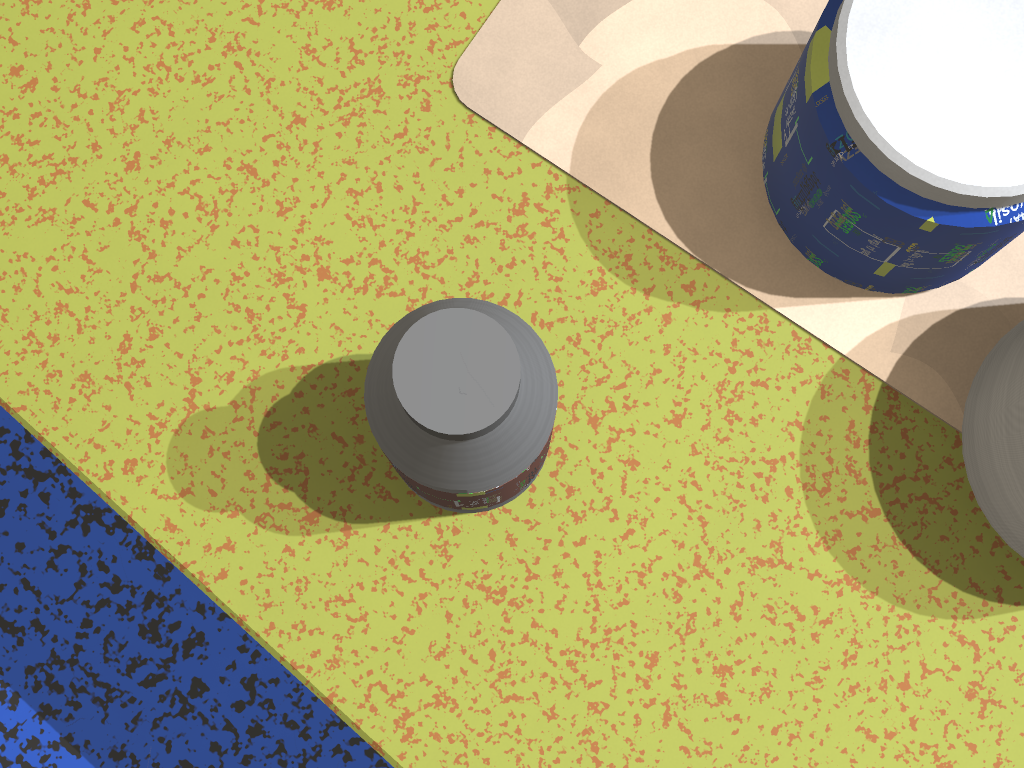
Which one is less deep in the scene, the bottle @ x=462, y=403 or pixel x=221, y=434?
the bottle @ x=462, y=403
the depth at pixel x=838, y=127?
~438 mm
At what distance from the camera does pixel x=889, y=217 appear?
~448 mm
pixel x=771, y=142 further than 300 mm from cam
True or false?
true
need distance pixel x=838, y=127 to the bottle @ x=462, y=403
~122 mm
